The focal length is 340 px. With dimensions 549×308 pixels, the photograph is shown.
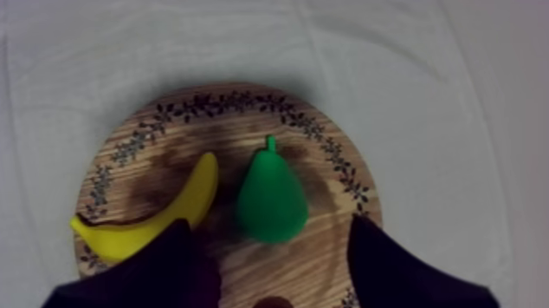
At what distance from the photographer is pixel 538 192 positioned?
0.36 m

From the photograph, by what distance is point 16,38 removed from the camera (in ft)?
0.88

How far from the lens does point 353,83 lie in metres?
0.35

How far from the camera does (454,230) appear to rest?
14.51 inches

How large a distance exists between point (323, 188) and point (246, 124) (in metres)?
0.10

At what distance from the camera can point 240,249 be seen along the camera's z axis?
0.31 meters

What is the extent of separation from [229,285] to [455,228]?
279 mm

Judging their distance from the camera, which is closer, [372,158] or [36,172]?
[36,172]

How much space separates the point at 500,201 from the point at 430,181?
142mm

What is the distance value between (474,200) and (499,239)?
0.09 meters

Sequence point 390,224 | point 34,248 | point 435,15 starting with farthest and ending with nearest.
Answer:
point 435,15, point 390,224, point 34,248

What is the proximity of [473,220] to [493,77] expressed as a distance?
19.3 cm

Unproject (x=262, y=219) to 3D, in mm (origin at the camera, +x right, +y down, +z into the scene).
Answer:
(-10, 54, 272)

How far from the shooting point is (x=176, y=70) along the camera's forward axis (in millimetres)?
308

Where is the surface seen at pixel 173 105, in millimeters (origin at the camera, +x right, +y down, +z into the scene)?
(-92, -44, 297)

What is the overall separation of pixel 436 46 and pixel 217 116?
290 millimetres

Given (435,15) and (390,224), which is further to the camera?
(435,15)

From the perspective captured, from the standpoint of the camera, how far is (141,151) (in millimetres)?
289

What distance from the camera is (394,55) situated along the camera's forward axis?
36.5 centimetres

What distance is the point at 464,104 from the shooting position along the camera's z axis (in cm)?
38.6

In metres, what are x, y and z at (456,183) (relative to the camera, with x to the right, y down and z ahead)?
(0.226, 0.037, 0.374)

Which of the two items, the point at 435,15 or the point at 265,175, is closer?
the point at 265,175

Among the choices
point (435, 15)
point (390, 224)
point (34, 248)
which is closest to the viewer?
point (34, 248)
